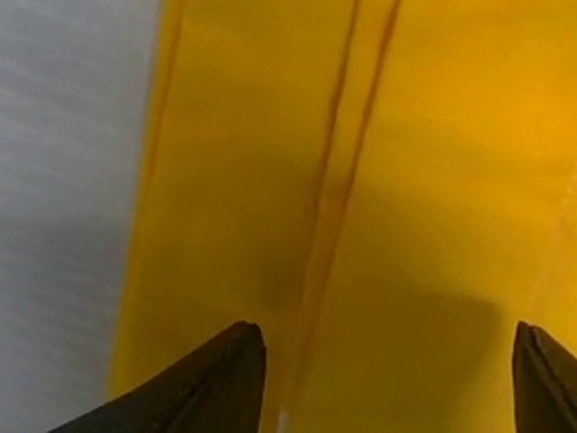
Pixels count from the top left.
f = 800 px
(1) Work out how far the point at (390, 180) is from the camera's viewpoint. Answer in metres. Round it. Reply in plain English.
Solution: In this image, the depth of the point at (390, 180) is roughly 0.15 metres.
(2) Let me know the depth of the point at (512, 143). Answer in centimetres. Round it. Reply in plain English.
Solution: The camera sees the point at (512, 143) at a depth of 15 centimetres.
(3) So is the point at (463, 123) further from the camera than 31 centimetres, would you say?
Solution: Nope.
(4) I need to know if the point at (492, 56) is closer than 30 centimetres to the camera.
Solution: Yep.
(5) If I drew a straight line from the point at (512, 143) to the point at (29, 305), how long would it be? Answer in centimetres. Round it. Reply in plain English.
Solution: The straight-line distance between the point at (512, 143) and the point at (29, 305) is 9 centimetres.
